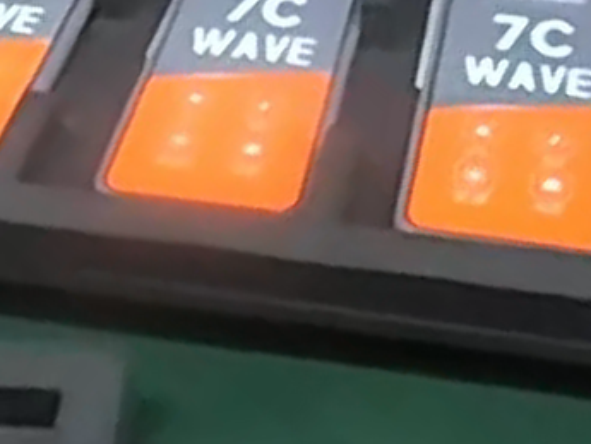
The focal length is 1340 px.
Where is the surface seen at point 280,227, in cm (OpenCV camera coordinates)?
(-0.5, 0.2, 46.0)

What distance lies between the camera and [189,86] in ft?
1.706

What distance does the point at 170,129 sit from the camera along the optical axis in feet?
1.647

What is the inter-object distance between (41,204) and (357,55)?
5.83 inches

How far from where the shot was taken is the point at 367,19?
55.1 centimetres

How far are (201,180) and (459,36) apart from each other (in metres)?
0.129

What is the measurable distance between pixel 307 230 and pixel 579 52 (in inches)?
5.85

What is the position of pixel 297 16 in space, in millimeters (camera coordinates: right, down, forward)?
(1, -85, 554)

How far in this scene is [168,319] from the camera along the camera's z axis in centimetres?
46.6

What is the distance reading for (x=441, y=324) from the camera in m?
0.450

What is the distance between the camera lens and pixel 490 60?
0.528 m

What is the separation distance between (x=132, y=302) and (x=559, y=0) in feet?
0.734

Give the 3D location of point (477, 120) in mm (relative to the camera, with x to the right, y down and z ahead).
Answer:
(68, -38, 500)

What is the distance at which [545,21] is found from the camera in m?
0.545

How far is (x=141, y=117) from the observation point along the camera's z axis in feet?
1.662

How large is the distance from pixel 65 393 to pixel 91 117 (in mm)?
143

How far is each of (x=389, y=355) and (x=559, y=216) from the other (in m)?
0.077

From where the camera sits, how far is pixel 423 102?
1.673 ft
